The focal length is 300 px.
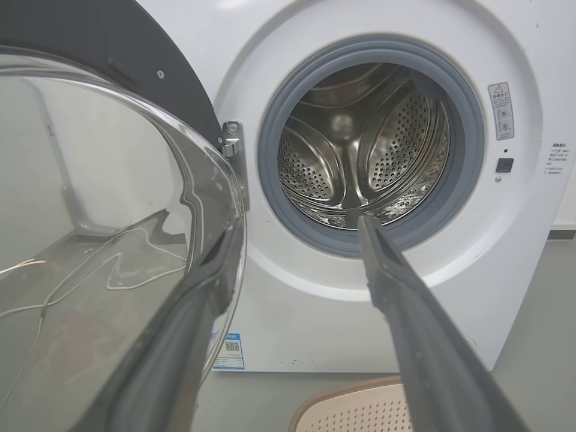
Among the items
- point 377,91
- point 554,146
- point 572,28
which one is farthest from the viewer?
point 377,91

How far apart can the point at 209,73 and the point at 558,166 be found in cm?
51.3

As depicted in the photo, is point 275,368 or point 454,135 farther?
point 275,368

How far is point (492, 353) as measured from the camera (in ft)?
1.888

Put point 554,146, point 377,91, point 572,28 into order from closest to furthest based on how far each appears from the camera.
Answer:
point 572,28 < point 554,146 < point 377,91

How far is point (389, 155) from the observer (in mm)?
808

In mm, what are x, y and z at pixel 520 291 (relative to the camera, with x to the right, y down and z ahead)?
(417, 137, 500)

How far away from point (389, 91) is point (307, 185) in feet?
1.081

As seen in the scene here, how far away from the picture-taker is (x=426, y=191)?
0.500 meters

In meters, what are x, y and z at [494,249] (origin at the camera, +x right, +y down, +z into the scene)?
(0.340, 0.056, 0.465)

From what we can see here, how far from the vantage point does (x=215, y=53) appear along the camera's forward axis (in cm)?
37.7

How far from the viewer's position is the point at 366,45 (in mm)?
371

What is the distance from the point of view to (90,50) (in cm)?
22.6

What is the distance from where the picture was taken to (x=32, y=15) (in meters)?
0.190

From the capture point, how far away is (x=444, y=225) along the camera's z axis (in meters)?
0.476

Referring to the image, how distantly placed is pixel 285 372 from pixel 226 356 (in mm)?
138

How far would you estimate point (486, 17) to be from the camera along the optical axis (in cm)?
33.3

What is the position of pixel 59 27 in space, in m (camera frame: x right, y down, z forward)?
(-0.162, -0.133, 0.205)

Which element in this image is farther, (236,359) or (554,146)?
(236,359)

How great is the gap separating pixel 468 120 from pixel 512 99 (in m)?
0.064

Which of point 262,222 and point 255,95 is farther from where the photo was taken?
point 262,222

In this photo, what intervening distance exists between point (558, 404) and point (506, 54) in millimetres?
682

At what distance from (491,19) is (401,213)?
0.309 m
